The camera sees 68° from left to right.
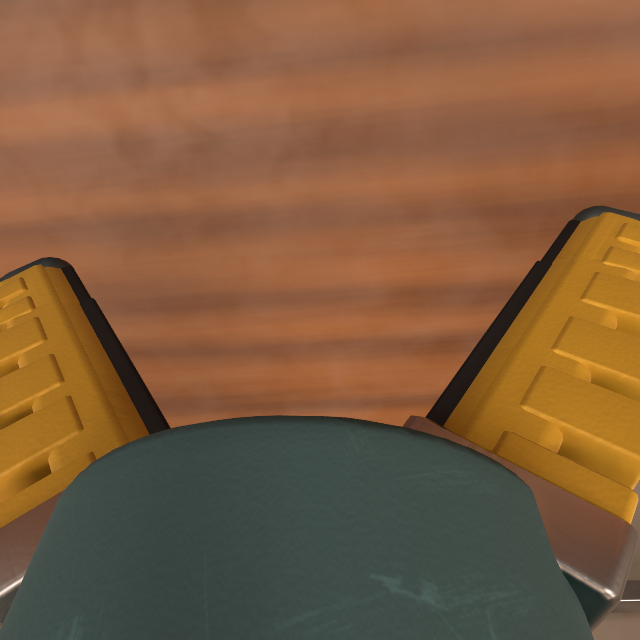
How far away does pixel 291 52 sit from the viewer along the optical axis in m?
0.20

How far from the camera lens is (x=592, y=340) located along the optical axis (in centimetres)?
7.1

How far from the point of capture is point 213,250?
0.27 meters

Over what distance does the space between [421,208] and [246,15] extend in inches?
4.79

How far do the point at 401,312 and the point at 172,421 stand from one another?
21.3cm

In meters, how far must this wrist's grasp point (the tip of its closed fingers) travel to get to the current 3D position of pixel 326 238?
0.15

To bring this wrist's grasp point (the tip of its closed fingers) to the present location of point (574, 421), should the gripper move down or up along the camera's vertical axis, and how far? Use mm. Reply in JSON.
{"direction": "down", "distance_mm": 22}

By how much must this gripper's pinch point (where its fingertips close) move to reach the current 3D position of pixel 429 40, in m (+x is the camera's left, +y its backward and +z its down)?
(-0.047, -0.080, -0.109)

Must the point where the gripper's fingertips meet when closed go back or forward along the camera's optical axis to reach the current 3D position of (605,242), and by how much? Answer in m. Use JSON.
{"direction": "back", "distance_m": 0.029}

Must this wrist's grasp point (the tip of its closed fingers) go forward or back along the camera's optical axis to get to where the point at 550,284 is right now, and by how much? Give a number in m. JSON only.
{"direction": "back", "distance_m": 0.034}

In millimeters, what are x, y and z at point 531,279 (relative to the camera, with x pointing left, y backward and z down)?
(-39, -88, -8)

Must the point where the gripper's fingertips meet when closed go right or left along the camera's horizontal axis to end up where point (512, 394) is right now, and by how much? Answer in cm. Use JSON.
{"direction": "right", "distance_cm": 2.8}

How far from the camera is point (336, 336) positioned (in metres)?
0.32

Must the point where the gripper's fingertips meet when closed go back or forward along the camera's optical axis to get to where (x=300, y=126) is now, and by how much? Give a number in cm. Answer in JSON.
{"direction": "forward", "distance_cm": 10.5}

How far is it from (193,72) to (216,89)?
12 mm

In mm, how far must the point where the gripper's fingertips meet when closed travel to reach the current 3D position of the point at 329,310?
184

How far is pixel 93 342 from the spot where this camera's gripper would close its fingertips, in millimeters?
53

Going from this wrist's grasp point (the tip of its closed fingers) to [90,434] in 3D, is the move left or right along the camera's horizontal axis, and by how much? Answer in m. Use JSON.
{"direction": "left", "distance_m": 0.033}

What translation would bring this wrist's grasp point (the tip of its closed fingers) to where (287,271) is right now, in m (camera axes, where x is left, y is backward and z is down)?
(0.018, -0.163, -0.020)

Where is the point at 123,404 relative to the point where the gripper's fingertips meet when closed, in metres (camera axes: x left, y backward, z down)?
(0.031, 0.042, 0.023)
